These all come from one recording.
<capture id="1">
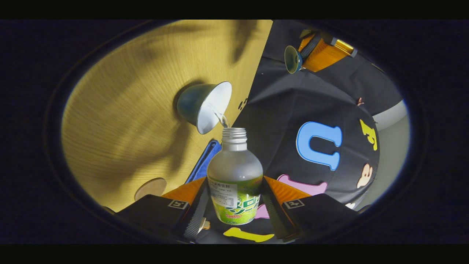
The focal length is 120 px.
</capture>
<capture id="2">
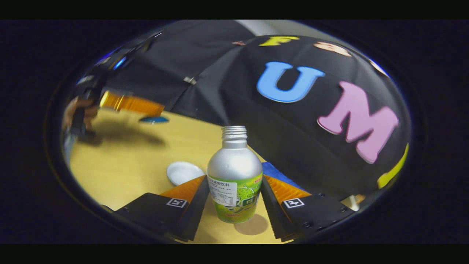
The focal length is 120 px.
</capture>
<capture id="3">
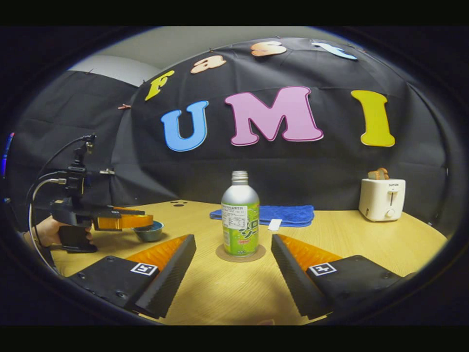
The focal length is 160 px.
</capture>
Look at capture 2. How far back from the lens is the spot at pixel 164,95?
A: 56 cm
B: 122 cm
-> A
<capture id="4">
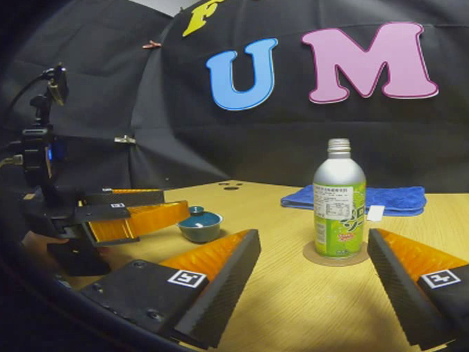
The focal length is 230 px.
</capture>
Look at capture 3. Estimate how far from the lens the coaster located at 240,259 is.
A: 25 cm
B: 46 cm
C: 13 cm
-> A
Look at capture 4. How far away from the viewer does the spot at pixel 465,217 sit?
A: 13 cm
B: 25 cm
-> B
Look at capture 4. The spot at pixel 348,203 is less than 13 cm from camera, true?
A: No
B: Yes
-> A
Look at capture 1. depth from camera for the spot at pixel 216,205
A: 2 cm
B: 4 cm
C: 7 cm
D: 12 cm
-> D
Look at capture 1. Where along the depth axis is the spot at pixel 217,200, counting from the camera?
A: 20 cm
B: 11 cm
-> B
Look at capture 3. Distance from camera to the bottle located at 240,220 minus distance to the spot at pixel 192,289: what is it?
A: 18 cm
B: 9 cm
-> B
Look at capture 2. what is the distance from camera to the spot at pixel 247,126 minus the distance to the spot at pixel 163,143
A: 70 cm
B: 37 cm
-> B
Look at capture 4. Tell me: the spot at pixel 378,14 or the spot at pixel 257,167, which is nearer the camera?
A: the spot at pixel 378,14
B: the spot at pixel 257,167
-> A
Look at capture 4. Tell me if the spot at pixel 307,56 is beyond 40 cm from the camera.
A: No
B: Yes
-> B
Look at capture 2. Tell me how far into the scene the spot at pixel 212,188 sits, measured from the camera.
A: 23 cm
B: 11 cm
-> B
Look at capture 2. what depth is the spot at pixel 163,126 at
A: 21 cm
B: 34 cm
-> B
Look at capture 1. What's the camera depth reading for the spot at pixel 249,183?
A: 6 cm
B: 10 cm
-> B
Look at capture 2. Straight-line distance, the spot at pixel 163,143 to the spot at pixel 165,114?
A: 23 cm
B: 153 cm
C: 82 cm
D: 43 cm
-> A
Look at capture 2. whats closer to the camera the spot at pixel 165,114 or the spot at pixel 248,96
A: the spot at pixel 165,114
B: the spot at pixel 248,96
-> A
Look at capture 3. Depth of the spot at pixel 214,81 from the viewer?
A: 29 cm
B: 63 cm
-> B
